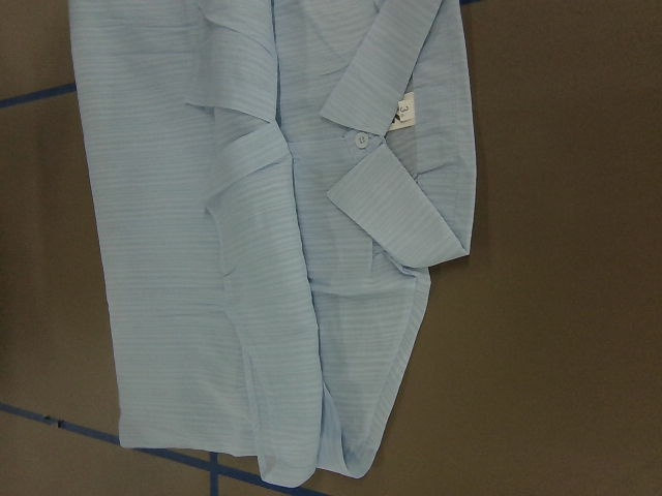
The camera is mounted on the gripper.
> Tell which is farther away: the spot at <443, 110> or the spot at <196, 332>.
spot at <196, 332>
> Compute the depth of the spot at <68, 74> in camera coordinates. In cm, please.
53
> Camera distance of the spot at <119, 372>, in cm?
50
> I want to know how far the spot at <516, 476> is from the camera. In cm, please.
34
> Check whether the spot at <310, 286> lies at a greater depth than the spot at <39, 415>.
no
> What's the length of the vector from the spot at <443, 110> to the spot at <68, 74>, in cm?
42
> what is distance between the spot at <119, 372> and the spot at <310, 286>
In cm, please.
24
